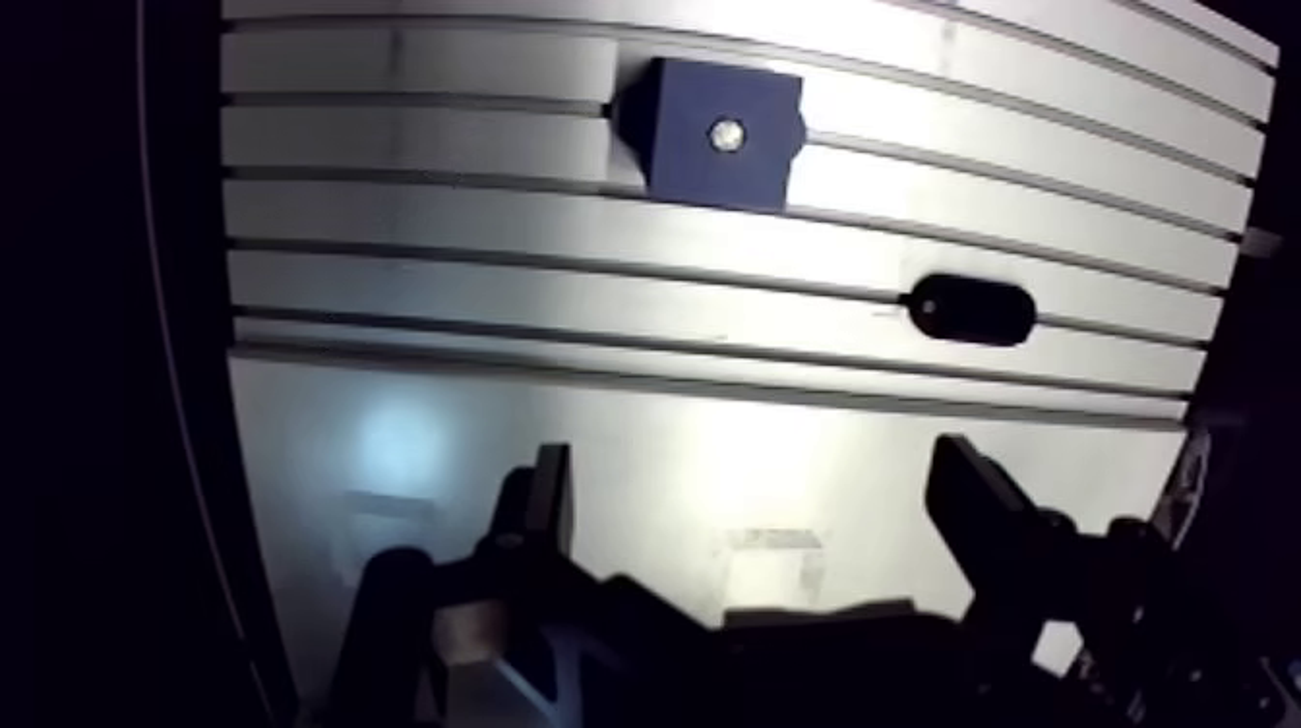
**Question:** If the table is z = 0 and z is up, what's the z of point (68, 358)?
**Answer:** It's 7.7 centimeters up.

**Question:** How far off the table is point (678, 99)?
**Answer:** Its height is 7.1 centimeters.

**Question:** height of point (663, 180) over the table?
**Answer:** It's 7.0 centimeters up.

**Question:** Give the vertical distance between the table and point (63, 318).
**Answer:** Its height is 7.5 centimeters.

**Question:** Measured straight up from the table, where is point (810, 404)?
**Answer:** It's 0.0 centimeters up.

